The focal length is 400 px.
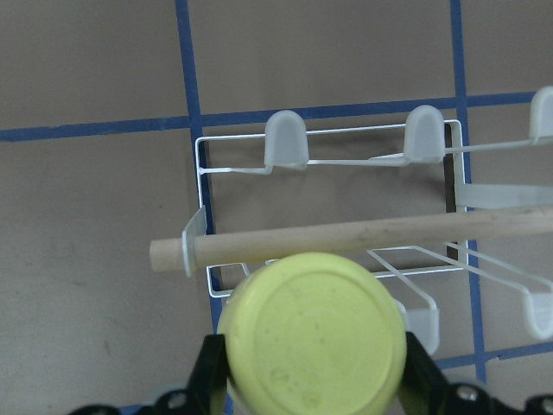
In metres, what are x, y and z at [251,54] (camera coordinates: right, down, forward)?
(-0.026, -0.126, 0.336)

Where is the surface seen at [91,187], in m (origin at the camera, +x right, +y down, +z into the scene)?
(-0.156, -0.014, 0.326)

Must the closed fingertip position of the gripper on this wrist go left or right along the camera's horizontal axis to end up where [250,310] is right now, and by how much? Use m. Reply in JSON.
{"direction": "left", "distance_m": 0.021}

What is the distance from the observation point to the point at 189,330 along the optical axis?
1.126 feet

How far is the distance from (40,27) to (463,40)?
0.36 meters

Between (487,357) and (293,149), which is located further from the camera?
(487,357)

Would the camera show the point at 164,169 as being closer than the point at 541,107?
No

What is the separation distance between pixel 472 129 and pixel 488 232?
0.697 ft

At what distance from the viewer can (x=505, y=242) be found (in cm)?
37.5

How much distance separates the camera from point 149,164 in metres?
0.33

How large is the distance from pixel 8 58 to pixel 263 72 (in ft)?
0.67

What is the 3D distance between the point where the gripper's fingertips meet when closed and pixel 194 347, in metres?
0.21

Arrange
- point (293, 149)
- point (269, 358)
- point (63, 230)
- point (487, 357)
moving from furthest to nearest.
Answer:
point (487, 357)
point (63, 230)
point (293, 149)
point (269, 358)

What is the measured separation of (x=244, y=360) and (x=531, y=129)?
0.593ft

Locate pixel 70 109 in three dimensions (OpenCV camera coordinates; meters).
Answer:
(-0.170, -0.077, 0.321)

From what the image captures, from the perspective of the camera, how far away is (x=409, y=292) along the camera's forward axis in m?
0.37

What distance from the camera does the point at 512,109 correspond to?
1.205ft

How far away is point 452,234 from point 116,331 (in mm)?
282

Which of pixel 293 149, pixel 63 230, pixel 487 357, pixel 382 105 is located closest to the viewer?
pixel 293 149

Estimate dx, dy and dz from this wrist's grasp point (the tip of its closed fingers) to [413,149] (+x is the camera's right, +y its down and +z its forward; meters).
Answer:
(0.055, -0.088, 0.038)

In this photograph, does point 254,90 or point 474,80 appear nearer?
point 254,90

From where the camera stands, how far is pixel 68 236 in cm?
32.7

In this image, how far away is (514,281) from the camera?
0.38 metres

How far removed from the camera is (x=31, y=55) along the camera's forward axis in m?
0.32

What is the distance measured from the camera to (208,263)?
0.557 feet

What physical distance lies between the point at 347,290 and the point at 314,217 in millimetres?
215

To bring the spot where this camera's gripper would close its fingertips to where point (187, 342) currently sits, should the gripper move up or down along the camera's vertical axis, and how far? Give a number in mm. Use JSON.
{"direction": "down", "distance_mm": 59}
